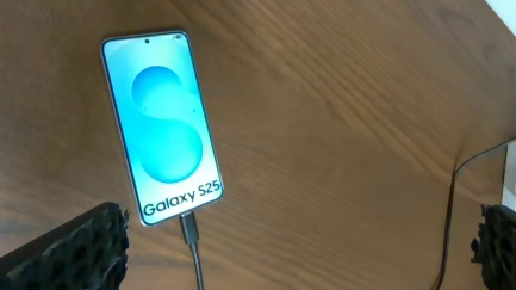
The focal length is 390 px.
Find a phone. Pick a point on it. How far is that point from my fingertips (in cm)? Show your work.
Where the fingertips would meet: pixel (297, 227), depth ≈ 9.5 cm
Phone: pixel (174, 172), depth ≈ 30.9 cm
Ahead = object depth - fingertip depth = 30.9 - 9.5 = 21.4 cm
Right of the fingertips ≈ -10.0 cm
Down from the fingertips ≈ 3.2 cm
Straight-line distance = √(ahead² + right² + down²) = √(21.4² + (-10.0)² + 3.2²) = 23.8 cm
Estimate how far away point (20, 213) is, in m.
0.251
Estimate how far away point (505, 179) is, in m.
0.645
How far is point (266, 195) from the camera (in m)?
0.366
